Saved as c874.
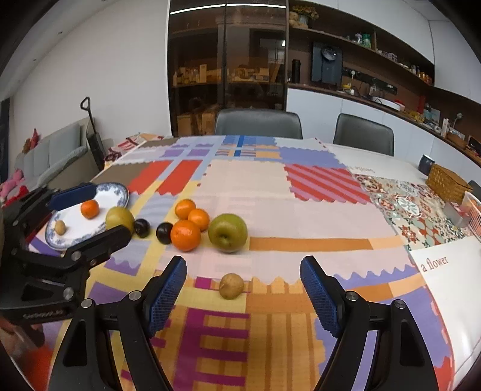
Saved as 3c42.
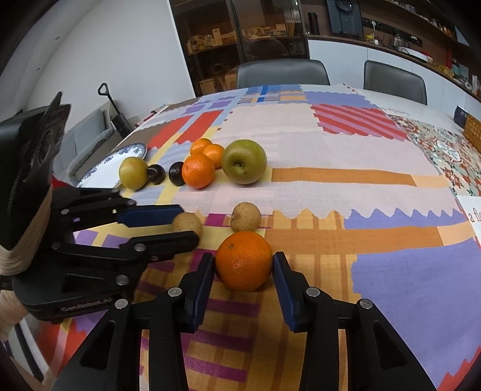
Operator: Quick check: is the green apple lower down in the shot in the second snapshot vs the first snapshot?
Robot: No.
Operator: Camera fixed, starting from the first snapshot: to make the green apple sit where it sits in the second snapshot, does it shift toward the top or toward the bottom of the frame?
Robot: Toward the top.
